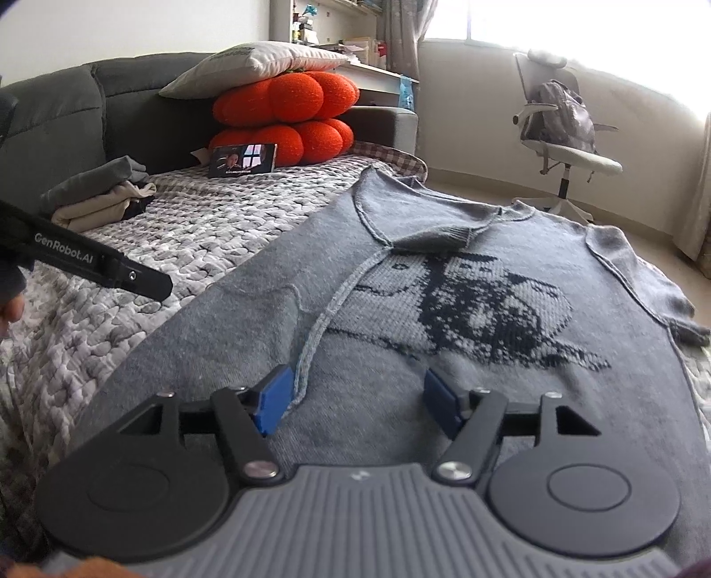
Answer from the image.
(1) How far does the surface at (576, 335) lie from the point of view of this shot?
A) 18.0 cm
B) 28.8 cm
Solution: A
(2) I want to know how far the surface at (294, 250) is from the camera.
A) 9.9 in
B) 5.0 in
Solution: A
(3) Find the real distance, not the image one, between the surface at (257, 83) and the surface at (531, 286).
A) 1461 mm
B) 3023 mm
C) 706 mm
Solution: C
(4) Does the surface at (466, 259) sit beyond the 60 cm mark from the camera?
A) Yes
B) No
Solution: B
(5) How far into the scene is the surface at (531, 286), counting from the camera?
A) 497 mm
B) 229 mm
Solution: B
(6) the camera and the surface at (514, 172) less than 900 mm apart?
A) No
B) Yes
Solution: A
